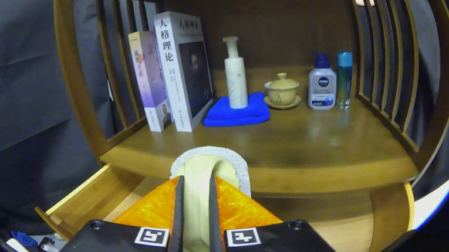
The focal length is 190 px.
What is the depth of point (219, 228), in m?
0.07
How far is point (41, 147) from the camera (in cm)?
61.2
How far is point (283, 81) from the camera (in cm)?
40.1
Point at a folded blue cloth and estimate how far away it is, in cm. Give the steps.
Pixel: (238, 112)
Endpoints: (206, 114), (267, 106)
Span in the image = √((267 − 206)² + (114 − 106)²) = 62 px
Real span ≈ 12.9 cm
Depth = focal length × real span ÷ span in the image = 190 × 12.9 ÷ 62 = 39.5 cm
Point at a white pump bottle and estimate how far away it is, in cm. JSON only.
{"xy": [235, 73], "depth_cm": 41.0}
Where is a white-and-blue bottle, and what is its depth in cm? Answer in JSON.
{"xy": [321, 83], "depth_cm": 34.5}
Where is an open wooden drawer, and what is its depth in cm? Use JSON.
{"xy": [88, 202], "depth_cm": 25.2}
